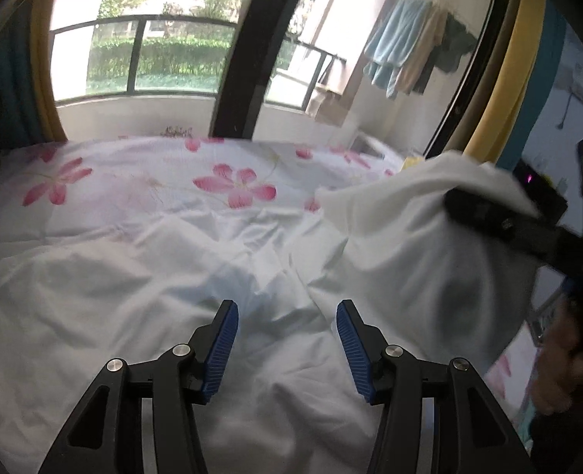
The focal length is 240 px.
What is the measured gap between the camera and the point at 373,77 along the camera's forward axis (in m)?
1.209

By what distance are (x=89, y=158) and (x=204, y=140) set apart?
0.194m

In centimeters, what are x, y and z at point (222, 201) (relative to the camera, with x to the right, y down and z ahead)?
(-7.6, -3.9, 25.5)

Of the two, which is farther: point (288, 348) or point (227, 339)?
point (288, 348)

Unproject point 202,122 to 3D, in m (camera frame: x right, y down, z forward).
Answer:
(-0.654, -0.860, 1.544)

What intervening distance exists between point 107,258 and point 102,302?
42mm

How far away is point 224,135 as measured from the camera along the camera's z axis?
1.433ft

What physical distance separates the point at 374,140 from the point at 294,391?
2.266m

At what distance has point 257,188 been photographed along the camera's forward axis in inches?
11.58

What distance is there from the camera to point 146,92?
4.118 feet

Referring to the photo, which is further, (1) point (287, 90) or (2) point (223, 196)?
(1) point (287, 90)

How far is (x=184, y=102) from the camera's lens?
1383 millimetres

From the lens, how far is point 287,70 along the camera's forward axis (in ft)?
5.470

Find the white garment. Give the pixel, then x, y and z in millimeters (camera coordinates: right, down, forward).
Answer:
(143, 299), at (-104, 43, 140)

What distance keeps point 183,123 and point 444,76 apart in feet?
6.224

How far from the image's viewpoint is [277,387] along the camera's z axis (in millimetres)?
125

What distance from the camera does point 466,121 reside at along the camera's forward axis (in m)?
0.576
